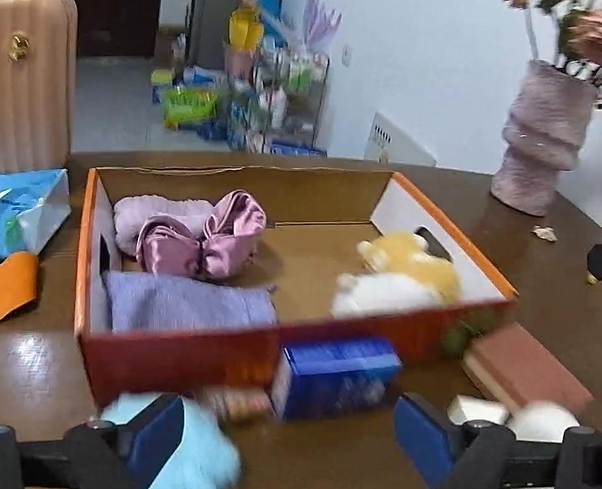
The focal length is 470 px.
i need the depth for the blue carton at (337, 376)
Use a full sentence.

Measured from the camera, the blue carton at (337, 376) is 0.284 meters away.

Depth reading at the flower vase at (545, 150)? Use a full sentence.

In camera coordinates, the flower vase at (545, 150) has a depth of 0.636 meters.

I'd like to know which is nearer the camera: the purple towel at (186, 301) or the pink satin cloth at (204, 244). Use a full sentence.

Between the purple towel at (186, 301) and the pink satin cloth at (204, 244), the one more in the foreground is the purple towel.

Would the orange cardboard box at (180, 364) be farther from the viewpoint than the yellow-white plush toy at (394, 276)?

No

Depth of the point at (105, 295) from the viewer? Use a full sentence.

The point at (105, 295) appears at a camera distance of 0.313 meters.

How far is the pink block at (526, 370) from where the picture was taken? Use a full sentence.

Seen from the camera, the pink block at (526, 370) lies at a depth of 0.339 meters.

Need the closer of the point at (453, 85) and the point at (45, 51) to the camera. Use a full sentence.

Of the point at (45, 51) and the point at (453, 85), the one nearer the lens is the point at (45, 51).

